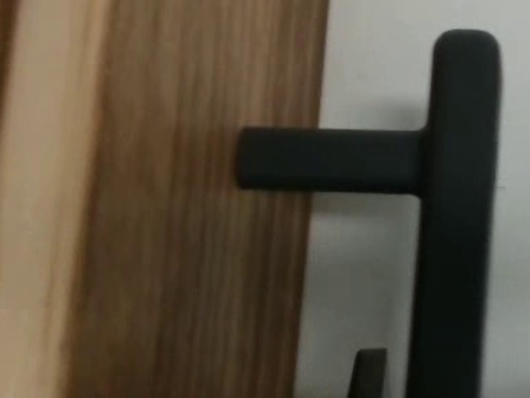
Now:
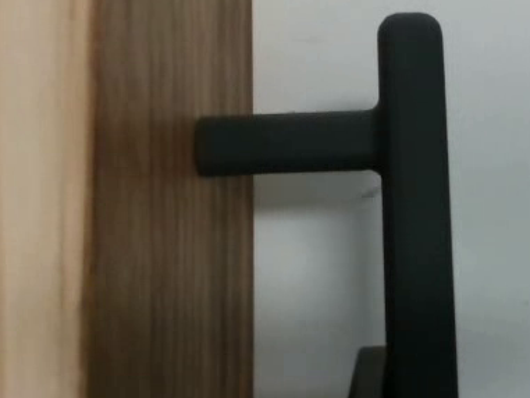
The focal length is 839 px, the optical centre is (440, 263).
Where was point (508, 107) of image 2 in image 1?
out of view
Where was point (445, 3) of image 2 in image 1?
out of view
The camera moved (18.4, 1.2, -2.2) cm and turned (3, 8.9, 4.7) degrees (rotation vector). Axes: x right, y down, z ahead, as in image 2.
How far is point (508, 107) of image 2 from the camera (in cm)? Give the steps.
In image 1: out of view, so can't triangulate
Estimated depth: about 25.4 cm
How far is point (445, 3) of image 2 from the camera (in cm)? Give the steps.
In image 1: out of view, so can't triangulate
Estimated depth: about 26.0 cm
